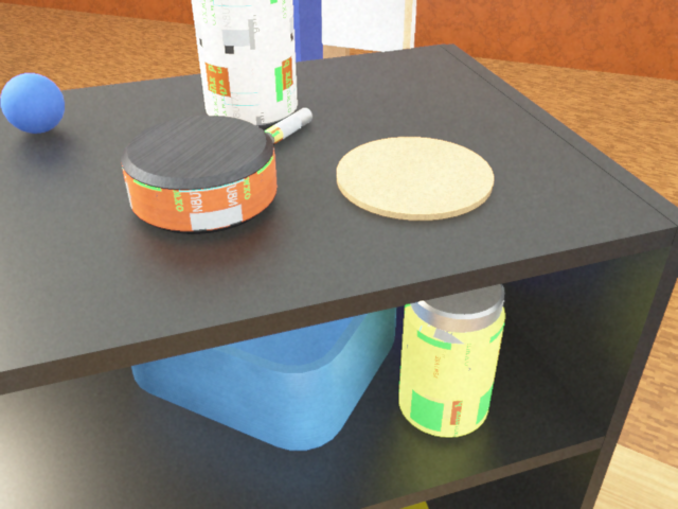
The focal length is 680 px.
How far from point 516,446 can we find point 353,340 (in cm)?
13.7

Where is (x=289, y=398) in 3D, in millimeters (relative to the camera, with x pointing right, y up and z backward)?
(-32, -93, -439)

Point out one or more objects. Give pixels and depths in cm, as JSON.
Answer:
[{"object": "battery", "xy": [289, 125], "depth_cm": 46.1}, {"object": "can", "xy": [200, 174], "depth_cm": 35.3}, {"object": "jar", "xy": [450, 360], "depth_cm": 42.8}, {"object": "ball", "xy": [32, 103], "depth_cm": 44.6}]

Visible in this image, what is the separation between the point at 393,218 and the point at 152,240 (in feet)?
0.44

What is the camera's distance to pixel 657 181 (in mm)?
2690

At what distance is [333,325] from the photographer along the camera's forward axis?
57.0cm

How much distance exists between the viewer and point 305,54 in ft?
6.04

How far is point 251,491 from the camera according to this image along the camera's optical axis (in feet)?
1.46

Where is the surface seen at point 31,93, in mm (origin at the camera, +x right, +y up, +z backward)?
(-202, 105, -446)

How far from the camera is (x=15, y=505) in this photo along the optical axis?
0.44m

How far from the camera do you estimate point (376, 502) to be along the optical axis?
17.21 inches

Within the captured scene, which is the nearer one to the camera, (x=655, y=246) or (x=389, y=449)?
(x=655, y=246)

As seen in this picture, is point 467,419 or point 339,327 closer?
point 467,419

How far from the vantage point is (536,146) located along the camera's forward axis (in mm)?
452

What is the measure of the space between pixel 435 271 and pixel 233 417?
0.694ft

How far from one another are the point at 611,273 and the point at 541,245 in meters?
0.10

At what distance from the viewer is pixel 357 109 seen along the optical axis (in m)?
0.50

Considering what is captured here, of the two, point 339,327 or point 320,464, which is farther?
point 339,327
